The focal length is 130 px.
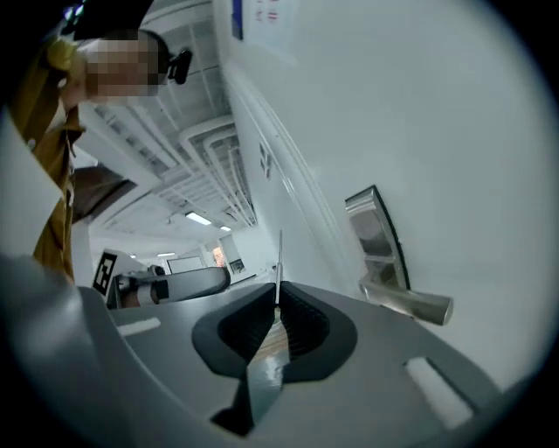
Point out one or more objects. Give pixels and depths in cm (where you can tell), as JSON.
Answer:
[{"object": "lock plate", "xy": [377, 235], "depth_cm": 17.4}, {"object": "thin metal key", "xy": [279, 263]}]

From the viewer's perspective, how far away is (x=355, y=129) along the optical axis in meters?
0.141

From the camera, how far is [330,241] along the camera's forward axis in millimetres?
320

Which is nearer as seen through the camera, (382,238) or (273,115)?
(382,238)

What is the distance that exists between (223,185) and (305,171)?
86.22 inches

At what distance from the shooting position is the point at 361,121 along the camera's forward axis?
12.6 cm

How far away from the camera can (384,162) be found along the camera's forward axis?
0.125 metres

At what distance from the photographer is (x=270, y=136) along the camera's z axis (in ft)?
1.245

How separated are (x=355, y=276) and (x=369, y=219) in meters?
0.161

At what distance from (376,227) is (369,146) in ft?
0.371

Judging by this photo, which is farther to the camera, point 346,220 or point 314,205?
point 314,205

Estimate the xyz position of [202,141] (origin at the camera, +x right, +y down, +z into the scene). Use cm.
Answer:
(-79.1, -82.2, 112.9)

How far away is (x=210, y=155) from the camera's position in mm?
1322

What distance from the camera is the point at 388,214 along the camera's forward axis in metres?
0.148

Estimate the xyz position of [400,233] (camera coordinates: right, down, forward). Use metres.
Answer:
(0.159, 0.016, 0.137)

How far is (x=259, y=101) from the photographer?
0.349 m

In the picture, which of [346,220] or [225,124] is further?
[225,124]

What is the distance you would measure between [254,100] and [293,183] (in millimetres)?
342
